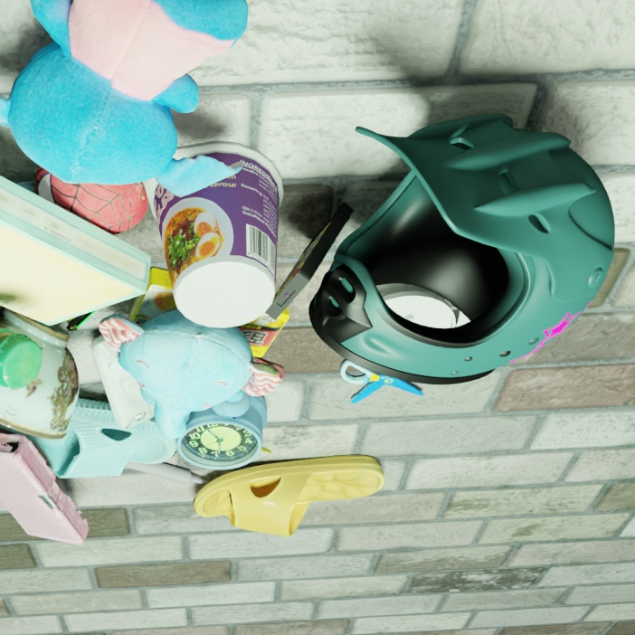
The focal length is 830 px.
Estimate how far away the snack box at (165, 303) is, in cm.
85.6
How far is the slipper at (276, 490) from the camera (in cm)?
112.0
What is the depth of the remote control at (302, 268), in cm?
73.1
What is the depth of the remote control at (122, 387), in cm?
91.0
